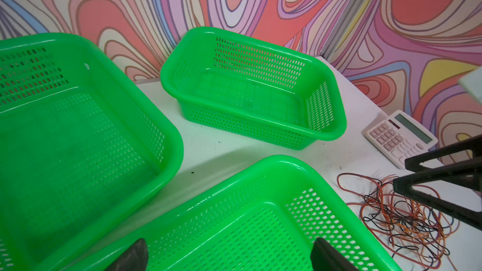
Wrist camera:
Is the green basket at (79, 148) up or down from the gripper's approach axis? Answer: Move down.
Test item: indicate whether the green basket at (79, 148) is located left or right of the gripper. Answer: For the green basket at (79, 148), it's left.
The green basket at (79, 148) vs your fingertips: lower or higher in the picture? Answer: The green basket at (79, 148) is higher in the picture.
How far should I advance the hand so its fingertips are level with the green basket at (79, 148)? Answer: The green basket at (79, 148) is 9.0 in ahead.
